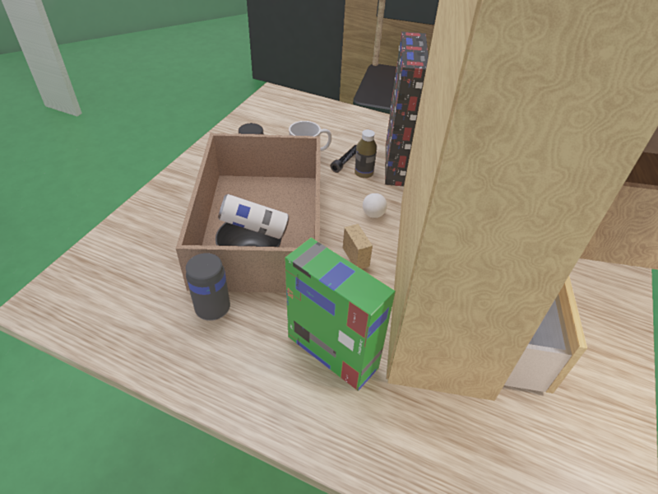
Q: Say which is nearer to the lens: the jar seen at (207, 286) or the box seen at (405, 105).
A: the jar
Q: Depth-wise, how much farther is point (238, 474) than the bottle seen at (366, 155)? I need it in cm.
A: 26.8 centimetres
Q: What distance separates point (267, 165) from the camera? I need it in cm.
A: 119.9 centimetres
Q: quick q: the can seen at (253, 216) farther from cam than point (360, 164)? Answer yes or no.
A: no
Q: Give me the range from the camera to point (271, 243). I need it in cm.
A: 104.0 centimetres
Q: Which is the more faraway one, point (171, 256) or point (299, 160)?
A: point (299, 160)
